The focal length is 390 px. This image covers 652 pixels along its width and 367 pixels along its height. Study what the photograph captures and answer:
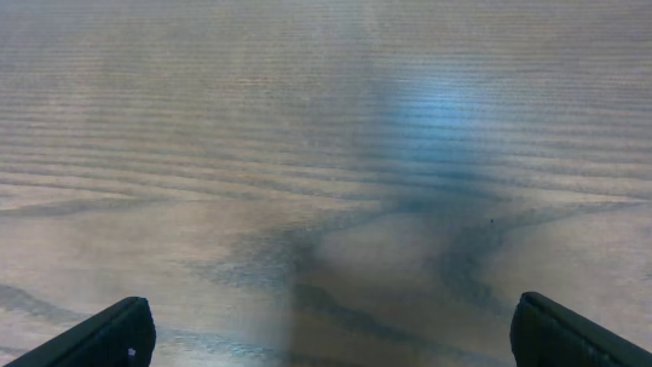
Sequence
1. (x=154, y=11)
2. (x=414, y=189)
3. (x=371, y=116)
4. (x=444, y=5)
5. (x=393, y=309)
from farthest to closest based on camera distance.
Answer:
1. (x=154, y=11)
2. (x=444, y=5)
3. (x=371, y=116)
4. (x=414, y=189)
5. (x=393, y=309)

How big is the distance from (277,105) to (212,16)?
0.307 ft

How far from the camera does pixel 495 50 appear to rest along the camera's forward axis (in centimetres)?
24.0

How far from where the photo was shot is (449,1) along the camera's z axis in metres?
0.259

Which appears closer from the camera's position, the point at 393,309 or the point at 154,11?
the point at 393,309

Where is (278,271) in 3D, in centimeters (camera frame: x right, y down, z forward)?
(-2.4, 4.4, 19.7)

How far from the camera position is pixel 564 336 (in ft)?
0.237

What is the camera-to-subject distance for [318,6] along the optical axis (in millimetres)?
267

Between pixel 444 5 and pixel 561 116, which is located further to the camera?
pixel 444 5

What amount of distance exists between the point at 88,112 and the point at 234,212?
12.4 centimetres

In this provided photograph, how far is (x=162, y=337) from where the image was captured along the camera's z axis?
0.189 meters

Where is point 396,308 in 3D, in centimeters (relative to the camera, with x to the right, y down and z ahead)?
(3.3, 5.8, 18.6)

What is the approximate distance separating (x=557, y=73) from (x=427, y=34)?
8.0 cm

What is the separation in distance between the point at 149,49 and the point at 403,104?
0.578ft

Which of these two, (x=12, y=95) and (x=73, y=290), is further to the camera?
(x=12, y=95)

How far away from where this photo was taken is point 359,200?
209mm

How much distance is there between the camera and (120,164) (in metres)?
0.231

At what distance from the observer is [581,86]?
0.224m

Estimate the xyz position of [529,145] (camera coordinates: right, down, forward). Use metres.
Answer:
(0.111, -0.020, 0.213)

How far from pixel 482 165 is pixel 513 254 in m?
0.049

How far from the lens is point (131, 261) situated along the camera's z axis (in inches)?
8.11

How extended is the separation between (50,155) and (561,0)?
338 mm

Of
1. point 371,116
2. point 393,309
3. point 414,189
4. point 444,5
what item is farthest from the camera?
point 444,5
